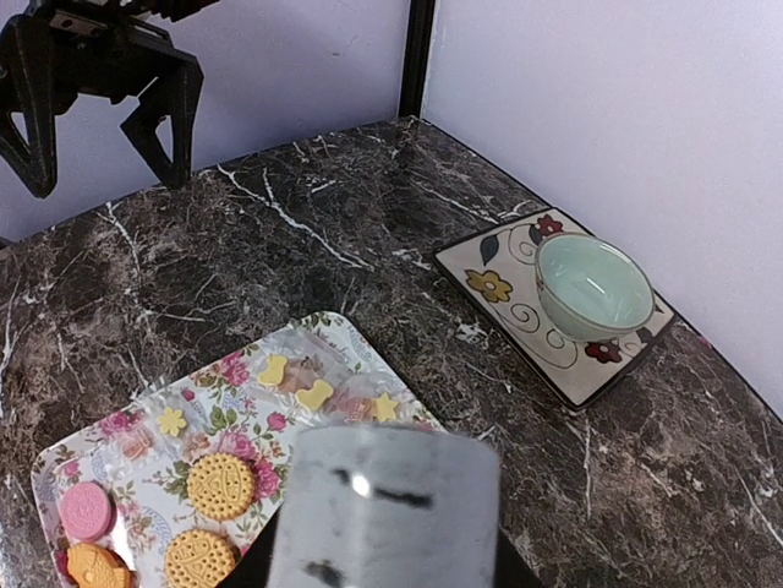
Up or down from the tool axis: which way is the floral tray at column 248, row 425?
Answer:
For pointing at the floral tray at column 248, row 425, the required vertical shift in the gripper's frame is down.
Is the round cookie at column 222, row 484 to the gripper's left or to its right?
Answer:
Pretty sure it's left.
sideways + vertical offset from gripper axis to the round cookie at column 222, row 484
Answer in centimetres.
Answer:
You'd move 10.7 centimetres to the left and 13.4 centimetres down.
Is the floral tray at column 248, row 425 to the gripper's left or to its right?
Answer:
Pretty sure it's left.
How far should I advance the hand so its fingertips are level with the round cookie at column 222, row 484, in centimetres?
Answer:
It's 10.7 centimetres.
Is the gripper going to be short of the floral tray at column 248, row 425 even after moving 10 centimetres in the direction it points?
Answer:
Yes.
